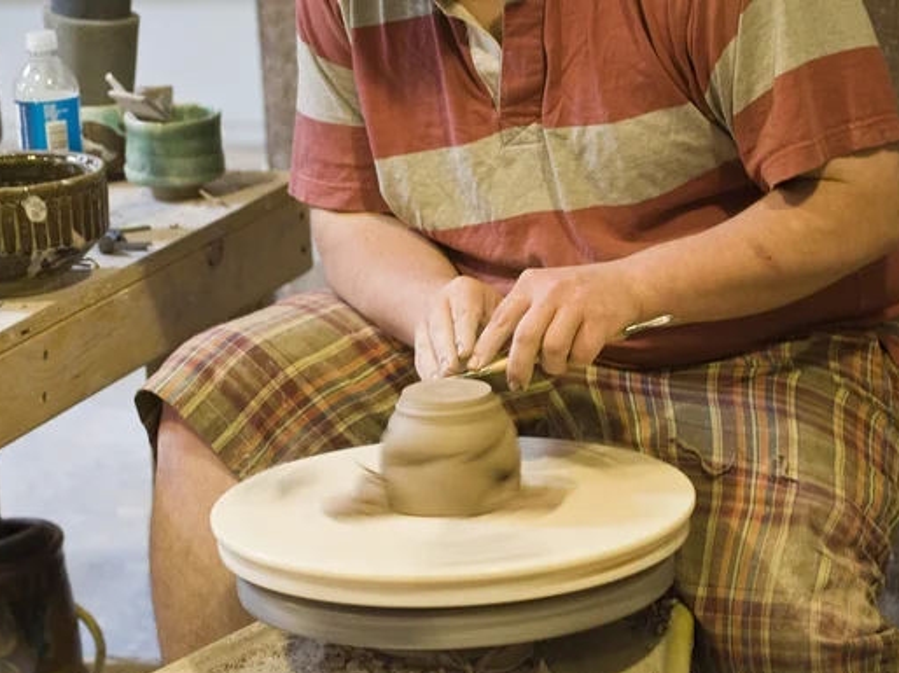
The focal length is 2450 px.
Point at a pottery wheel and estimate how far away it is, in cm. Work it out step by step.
Pixel: (457, 551)
Edge pixels: (219, 548), (688, 520)
Size in the image = √((688 - 219)² + (548 - 520)²) = 470 px
Physical size ≈ 41.0 cm
Depth = focal length · physical size / size in the image = 2450 · 41.0 / 470 = 213.7 cm
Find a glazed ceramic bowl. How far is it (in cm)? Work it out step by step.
Pixel: (175, 152)
Edge pixels: (125, 165), (221, 138)
Size in the image = √((221 - 125)² + (165 - 138)²) = 100 px
Physical size ≈ 12.0 cm
Depth = focal length · physical size / size in the image = 2450 · 12.0 / 100 = 294.0 cm
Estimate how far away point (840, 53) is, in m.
2.31
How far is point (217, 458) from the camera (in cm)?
244.0
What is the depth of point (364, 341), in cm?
255.0
